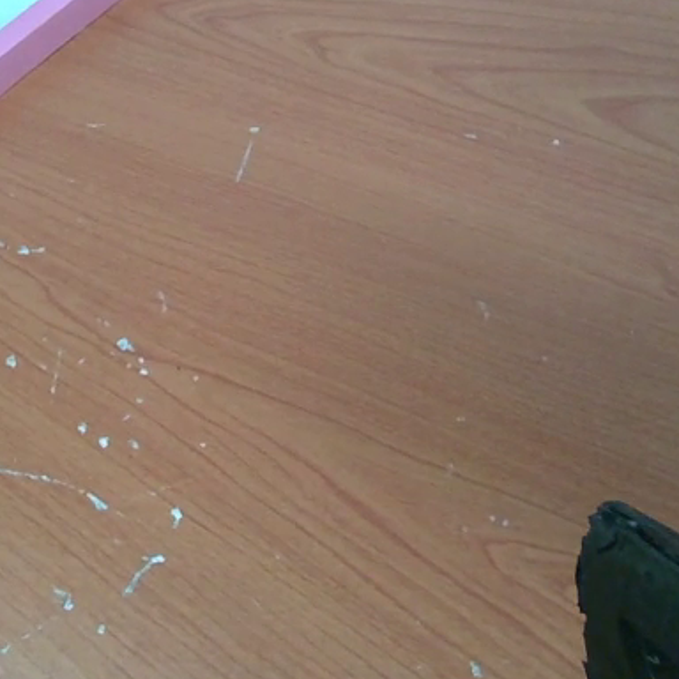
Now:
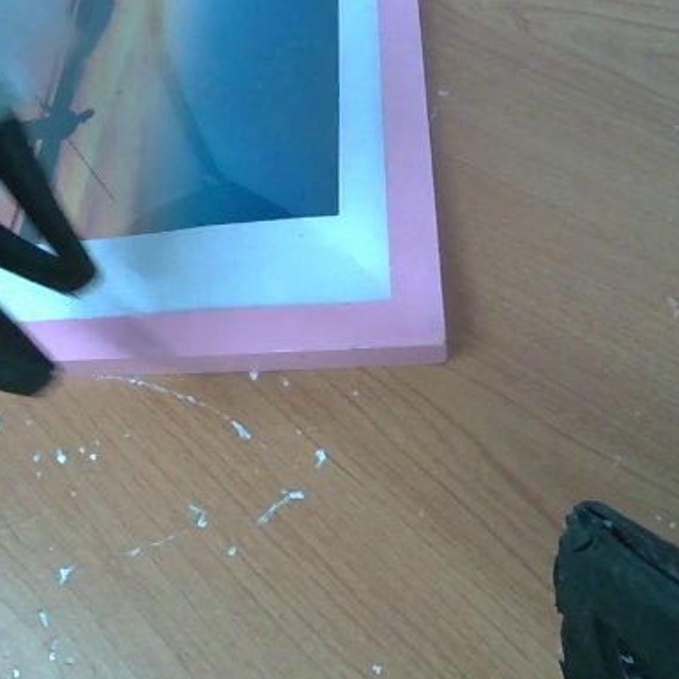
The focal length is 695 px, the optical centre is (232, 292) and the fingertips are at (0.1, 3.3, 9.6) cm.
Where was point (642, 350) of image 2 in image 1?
[461, 357]
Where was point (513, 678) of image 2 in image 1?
out of view
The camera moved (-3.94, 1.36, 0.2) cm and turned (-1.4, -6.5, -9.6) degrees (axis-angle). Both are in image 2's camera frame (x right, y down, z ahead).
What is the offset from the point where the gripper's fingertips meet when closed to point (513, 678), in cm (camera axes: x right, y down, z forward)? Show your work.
In image 1: out of view, so can't triangulate
Estimated depth ≈ 22.0 cm
Right of the camera ≈ 9.0 cm
Down from the camera ≈ 12.4 cm
Offset = (right, down, depth) - fingertips = (9.0, 12.4, 22.0) - (0.1, 3.3, 9.6) = (8.9, 9.1, 12.4) cm
Between the fingers? no
